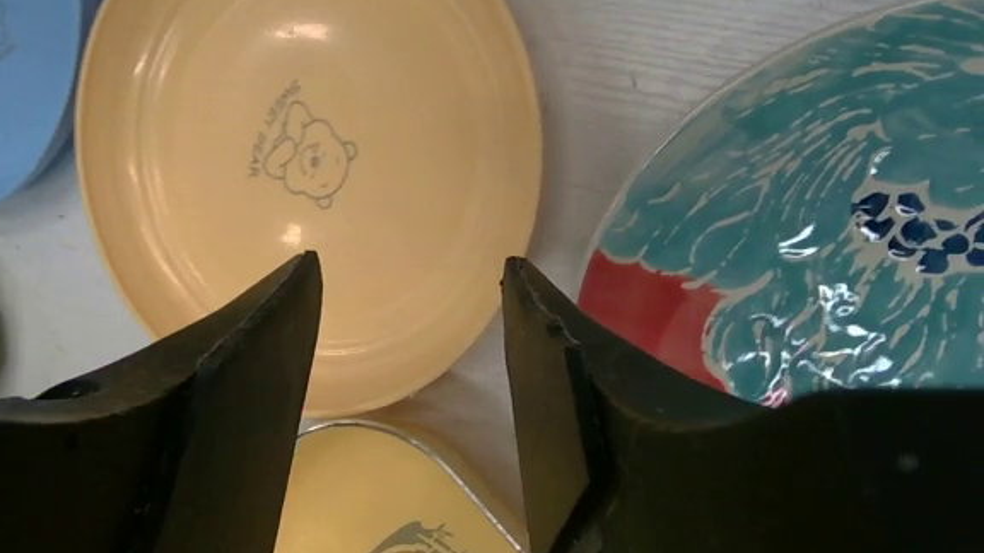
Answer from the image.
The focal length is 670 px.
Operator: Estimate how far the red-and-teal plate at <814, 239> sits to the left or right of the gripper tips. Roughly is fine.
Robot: 12 centimeters to the right
